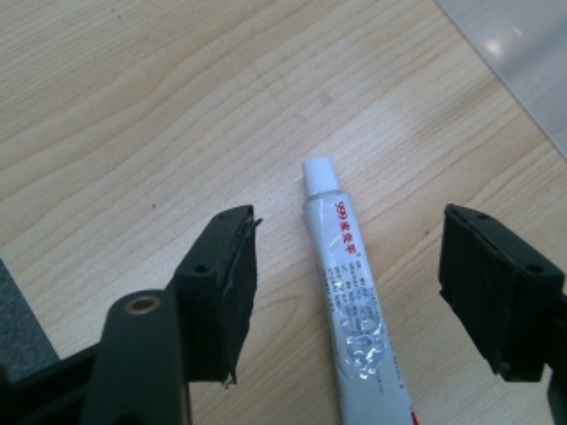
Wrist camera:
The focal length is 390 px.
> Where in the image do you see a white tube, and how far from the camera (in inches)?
[349, 293], 6.2 in
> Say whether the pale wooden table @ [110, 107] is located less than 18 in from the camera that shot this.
yes
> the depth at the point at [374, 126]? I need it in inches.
7.4
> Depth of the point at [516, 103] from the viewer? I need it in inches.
7.4
